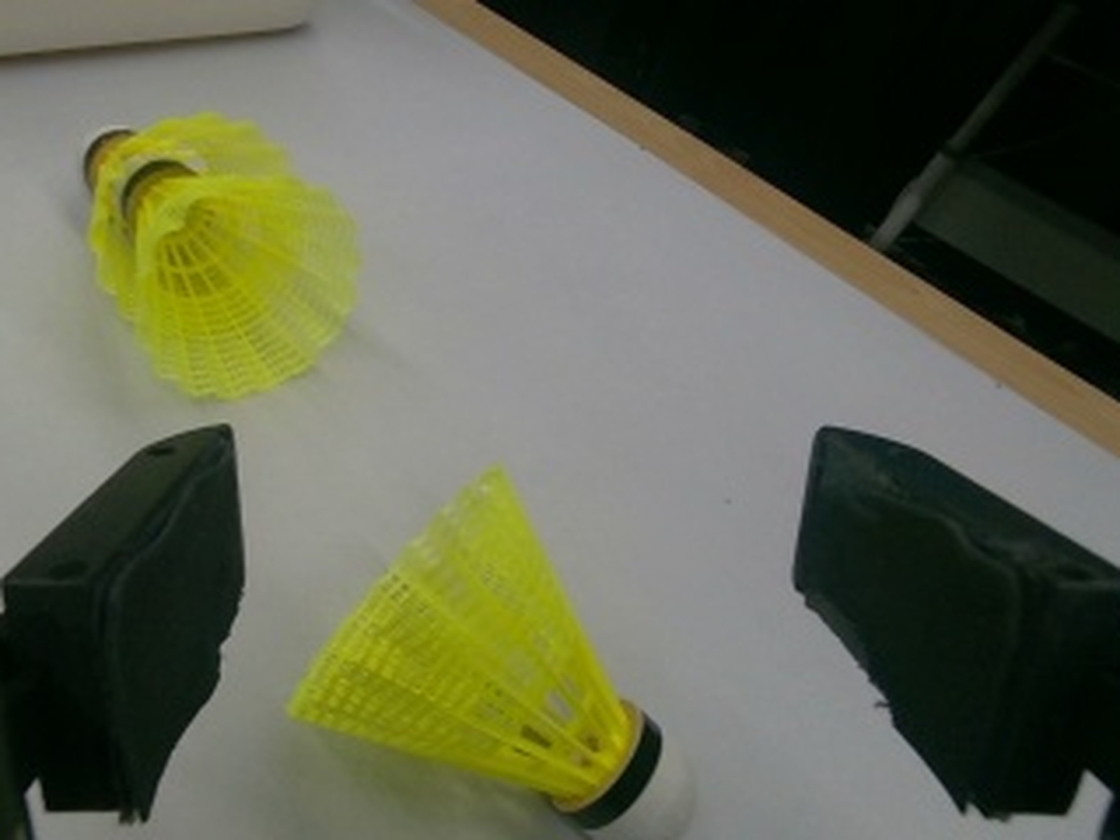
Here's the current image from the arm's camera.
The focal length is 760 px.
1. Before the grasp: does the shuttlecock seen at 222,236 fit within a 30 mm grip aperture?
Nope
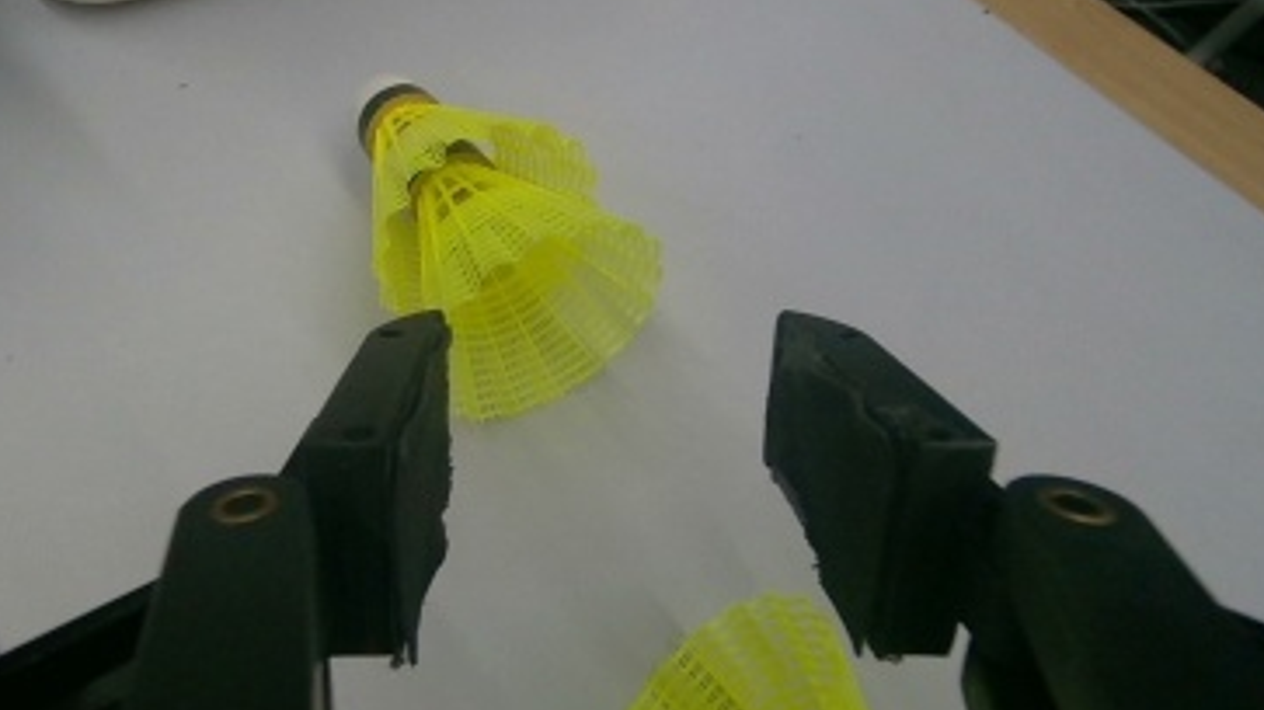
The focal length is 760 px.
2. Before the grasp: does the yellow shuttlecock seen at 503,252 fit within a 27 mm grip aperture?
Nope
